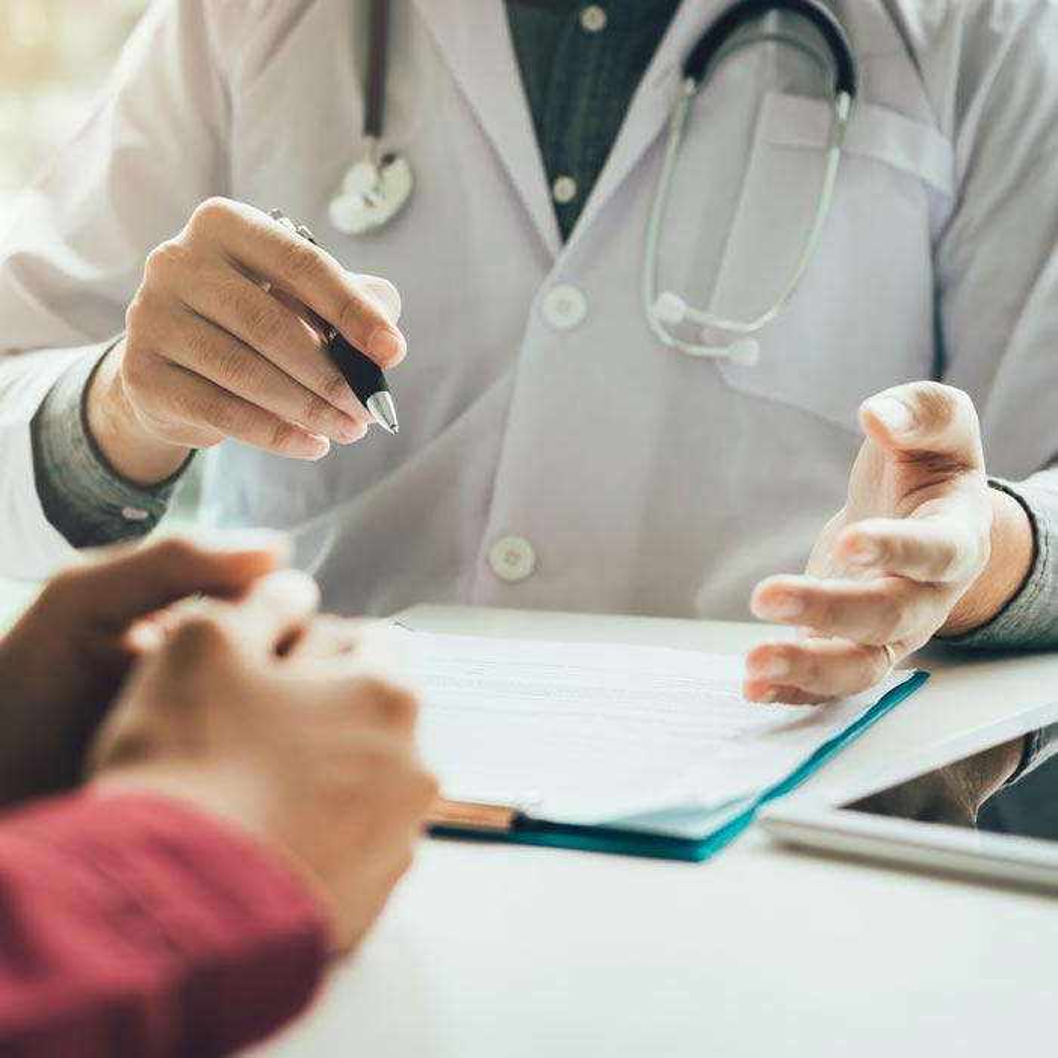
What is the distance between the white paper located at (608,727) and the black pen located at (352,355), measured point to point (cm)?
Just about 25.3 cm.
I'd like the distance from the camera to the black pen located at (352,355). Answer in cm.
100.9 cm or so.
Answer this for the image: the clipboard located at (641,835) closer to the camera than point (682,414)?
Yes.
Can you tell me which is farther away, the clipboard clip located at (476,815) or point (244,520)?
Probably point (244,520).
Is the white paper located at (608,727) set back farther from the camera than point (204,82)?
No.
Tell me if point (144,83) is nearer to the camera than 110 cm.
No.
